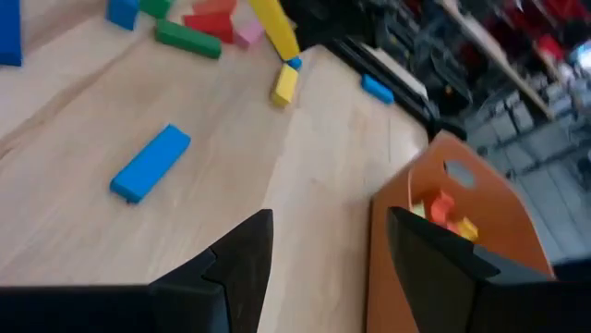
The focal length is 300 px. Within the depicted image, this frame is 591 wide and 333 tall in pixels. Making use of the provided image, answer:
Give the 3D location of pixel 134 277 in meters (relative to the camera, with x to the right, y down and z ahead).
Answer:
(-0.116, 0.078, 0.211)

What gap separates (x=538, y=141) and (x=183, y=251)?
4216 millimetres

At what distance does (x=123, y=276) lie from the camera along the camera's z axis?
0.683ft

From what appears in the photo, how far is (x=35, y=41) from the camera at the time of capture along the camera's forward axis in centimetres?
25.1

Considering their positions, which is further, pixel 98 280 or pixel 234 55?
pixel 234 55

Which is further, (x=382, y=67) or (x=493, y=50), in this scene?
(x=493, y=50)

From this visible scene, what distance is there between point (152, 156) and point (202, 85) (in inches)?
4.84

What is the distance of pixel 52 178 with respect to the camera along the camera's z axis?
211mm

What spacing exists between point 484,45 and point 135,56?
3048mm

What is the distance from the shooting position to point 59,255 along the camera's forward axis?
0.19 m

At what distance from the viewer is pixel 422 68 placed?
2216 mm

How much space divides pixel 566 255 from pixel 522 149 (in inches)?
47.07

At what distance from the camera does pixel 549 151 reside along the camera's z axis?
11.123 ft

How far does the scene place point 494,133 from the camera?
11.431 ft

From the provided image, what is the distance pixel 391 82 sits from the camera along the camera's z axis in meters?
0.62

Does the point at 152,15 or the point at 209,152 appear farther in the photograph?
the point at 152,15

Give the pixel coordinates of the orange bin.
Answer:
[453,230]

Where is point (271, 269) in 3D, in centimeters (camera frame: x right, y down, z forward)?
(-2.4, 9.5, 27.8)
